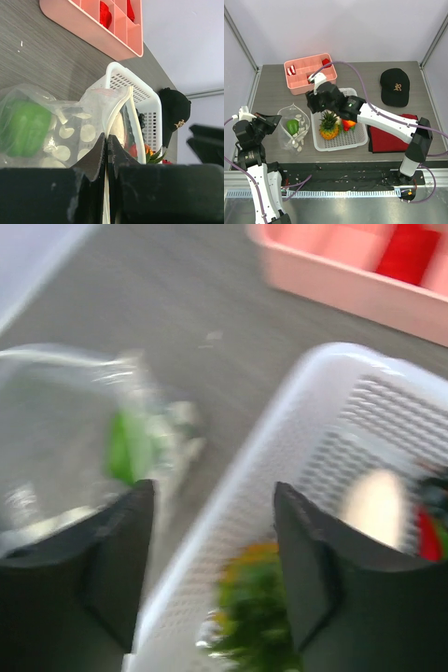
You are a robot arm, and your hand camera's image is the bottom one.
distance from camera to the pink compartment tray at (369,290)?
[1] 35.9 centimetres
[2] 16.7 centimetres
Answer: [1]
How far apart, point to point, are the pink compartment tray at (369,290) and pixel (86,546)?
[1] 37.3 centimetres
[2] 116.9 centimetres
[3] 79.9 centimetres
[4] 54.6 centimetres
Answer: [1]
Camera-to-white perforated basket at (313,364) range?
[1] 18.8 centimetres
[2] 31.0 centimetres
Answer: [2]
